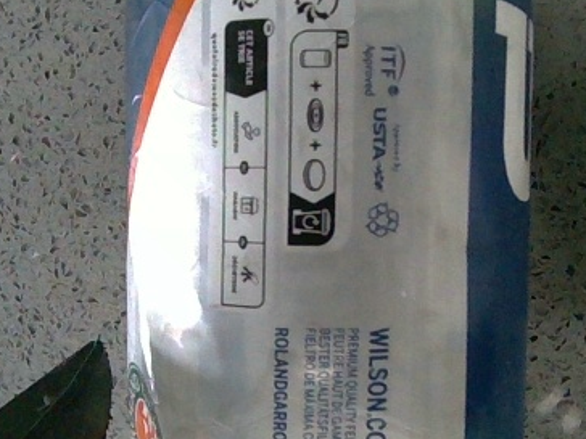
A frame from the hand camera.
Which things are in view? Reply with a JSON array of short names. ["tennis ball can", "speckled grey surface", "dark gripper finger"]
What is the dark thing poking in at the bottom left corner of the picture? Probably a gripper finger
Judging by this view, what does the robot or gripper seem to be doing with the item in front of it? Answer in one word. Grasping
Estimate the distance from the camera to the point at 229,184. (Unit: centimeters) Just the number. 8.6
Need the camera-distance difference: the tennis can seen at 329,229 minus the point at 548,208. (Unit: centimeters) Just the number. -6.0
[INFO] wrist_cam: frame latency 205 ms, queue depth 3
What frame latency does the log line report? 205 ms
